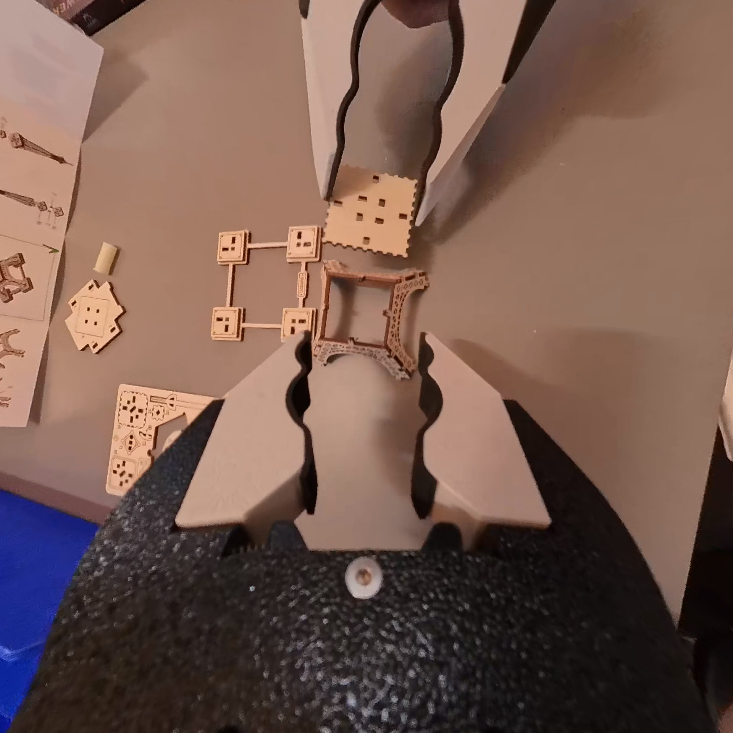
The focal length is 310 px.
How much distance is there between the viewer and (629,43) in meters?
0.18

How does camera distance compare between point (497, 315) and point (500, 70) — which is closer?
point (500, 70)

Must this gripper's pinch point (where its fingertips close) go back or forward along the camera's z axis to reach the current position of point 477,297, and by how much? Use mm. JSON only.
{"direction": "forward", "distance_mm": 40}

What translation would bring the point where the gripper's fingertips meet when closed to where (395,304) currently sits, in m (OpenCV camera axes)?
(0.017, -0.022, 0.030)

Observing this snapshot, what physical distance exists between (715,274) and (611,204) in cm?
6.4

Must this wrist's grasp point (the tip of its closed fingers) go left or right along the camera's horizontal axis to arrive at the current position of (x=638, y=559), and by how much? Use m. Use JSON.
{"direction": "right", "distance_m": 0.050}

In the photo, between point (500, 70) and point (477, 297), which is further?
point (477, 297)

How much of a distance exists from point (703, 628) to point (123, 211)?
52.7 centimetres

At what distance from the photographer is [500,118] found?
19.4cm

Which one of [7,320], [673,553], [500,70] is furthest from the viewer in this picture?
[7,320]

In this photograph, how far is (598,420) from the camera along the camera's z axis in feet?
0.57

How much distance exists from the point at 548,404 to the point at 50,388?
40.3 cm

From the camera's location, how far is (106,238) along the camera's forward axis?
0.885 feet

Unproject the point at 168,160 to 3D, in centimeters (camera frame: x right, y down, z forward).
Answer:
(-16.6, -17.2, 25.7)

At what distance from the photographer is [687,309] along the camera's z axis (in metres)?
0.17

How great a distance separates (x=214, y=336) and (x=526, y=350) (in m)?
0.22

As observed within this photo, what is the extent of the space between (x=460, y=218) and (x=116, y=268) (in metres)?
0.28

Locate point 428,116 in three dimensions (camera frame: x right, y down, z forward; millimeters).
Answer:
(42, -167, 206)

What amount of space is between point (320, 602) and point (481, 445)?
0.05m

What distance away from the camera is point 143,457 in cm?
24.5

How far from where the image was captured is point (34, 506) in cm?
26.7

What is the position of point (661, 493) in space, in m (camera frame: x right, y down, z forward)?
(0.158, 0.068, 0.165)

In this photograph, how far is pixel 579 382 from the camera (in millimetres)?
177

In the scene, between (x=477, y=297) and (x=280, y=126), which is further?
(x=280, y=126)

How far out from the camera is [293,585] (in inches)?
1.93

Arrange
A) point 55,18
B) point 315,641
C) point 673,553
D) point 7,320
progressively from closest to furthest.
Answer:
point 315,641 < point 673,553 < point 55,18 < point 7,320

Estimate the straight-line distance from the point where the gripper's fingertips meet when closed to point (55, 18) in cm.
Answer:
32.9
